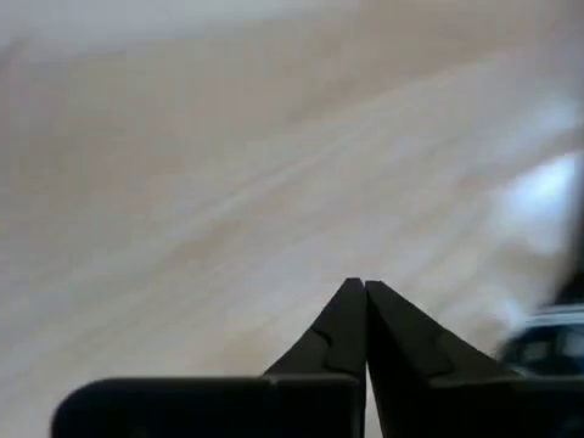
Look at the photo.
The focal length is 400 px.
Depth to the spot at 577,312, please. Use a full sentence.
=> The camera sees the spot at 577,312 at a depth of 51.3 cm.
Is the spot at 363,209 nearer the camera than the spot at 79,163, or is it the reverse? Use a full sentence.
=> Out of the spot at 363,209 and the spot at 79,163, closest to the camera is the spot at 79,163.
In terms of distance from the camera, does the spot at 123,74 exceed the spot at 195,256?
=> No.
